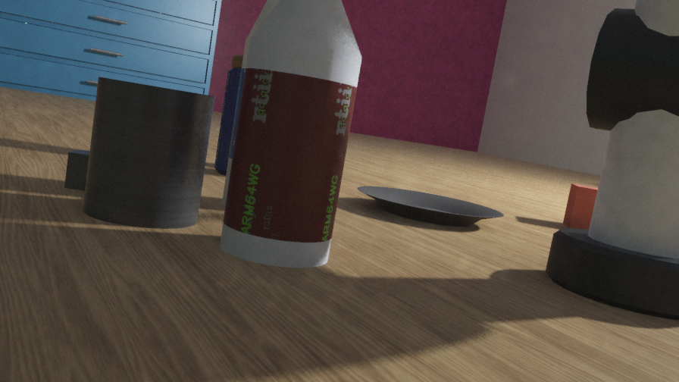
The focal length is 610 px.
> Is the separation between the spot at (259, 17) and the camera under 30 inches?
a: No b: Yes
b
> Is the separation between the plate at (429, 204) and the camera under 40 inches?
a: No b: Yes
b
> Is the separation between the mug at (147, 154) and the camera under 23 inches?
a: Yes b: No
a
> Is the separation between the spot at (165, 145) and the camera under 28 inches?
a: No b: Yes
b
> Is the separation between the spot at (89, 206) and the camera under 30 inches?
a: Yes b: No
a
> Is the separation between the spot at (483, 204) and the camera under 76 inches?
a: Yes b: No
a
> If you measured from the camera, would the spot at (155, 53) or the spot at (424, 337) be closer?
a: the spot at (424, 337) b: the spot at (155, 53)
a
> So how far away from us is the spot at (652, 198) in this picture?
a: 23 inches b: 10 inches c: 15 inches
c
